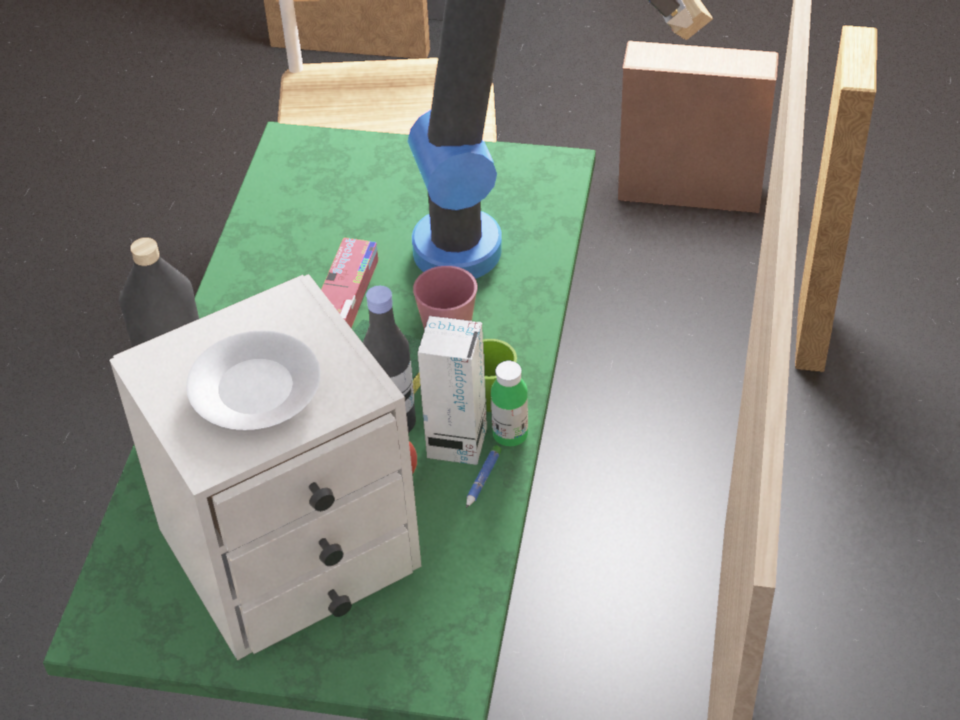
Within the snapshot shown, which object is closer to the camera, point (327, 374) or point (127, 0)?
point (327, 374)

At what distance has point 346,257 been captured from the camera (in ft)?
7.357

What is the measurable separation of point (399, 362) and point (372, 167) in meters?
0.553

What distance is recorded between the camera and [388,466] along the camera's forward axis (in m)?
1.743

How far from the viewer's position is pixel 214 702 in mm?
2858

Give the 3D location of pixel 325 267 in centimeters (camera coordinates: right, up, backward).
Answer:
(-22.0, 13.2, -228.3)

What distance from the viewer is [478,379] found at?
1.954 meters

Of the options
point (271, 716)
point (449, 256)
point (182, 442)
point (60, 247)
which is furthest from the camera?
point (60, 247)

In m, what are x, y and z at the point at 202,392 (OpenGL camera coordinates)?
(-0.294, -0.034, -1.698)

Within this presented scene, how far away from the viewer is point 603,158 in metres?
3.841

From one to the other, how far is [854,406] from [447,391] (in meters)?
1.572

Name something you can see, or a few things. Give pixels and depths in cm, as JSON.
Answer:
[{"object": "plate", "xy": [253, 380], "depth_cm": 171.8}, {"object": "marker", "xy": [483, 475], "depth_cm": 200.1}]

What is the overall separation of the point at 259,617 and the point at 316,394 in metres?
0.275

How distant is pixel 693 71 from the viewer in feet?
11.263

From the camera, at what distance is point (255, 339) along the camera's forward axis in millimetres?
1746

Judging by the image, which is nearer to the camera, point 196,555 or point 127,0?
point 196,555

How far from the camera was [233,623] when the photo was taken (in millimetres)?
1793

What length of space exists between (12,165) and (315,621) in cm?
237.6
